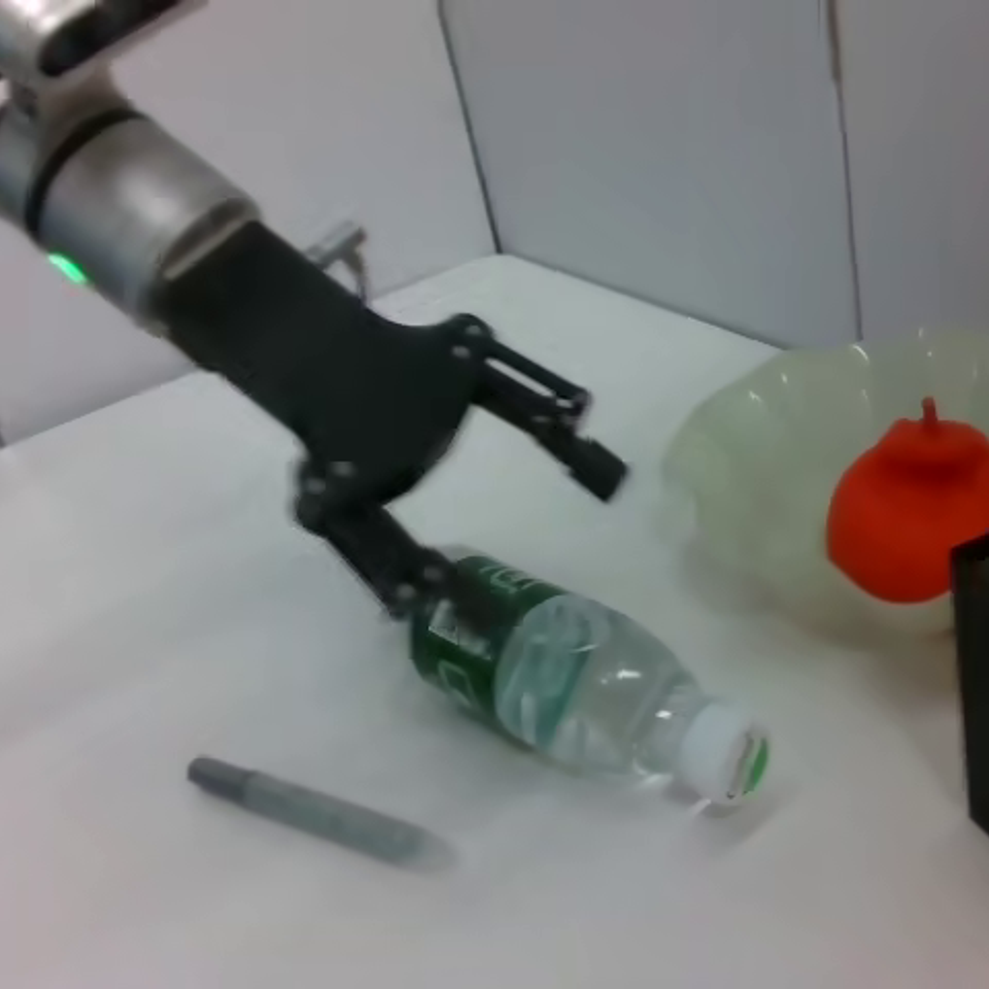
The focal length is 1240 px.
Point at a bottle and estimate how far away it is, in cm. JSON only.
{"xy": [571, 678], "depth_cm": 44.4}
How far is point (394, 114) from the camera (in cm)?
92.7
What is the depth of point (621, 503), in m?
0.64
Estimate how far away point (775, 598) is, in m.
0.54
